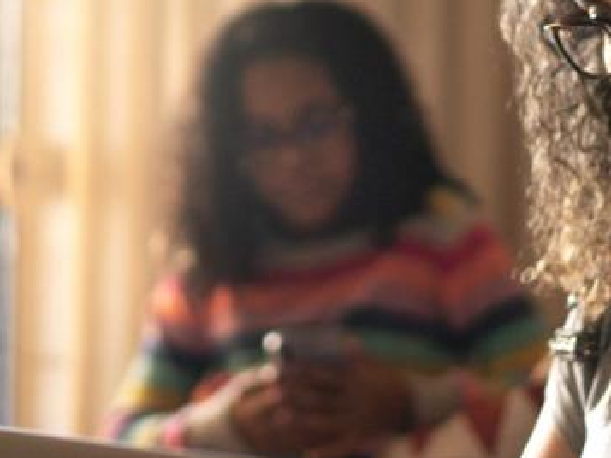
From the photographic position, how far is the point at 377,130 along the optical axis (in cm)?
251

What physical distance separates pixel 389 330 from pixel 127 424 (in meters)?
0.36

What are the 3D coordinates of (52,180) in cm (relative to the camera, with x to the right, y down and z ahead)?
(-52, -10, 381)

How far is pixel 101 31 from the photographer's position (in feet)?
12.5

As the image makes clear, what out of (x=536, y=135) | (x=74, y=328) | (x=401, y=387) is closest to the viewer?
(x=536, y=135)

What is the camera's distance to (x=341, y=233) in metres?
2.48

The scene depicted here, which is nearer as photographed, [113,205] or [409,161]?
[409,161]

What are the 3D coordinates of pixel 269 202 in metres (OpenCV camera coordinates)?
(-0.05, -0.04, 2.49)

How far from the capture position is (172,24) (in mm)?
3801

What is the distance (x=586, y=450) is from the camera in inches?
51.7

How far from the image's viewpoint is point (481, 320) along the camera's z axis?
7.75 feet

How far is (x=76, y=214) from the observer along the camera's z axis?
12.4 feet

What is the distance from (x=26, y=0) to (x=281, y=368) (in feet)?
6.16

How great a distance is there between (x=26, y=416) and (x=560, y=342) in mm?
2550

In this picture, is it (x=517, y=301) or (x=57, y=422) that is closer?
(x=517, y=301)

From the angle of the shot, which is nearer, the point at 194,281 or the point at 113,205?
the point at 194,281

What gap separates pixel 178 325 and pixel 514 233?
143 centimetres

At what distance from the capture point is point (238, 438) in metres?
2.20

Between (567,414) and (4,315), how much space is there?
9.50 ft

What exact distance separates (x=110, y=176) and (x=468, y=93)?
0.75m

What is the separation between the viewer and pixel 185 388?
2.45 meters

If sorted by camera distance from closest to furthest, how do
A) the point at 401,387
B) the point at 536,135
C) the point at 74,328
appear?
the point at 536,135
the point at 401,387
the point at 74,328

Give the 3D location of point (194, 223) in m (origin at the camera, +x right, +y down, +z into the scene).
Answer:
(-0.15, -0.01, 2.53)
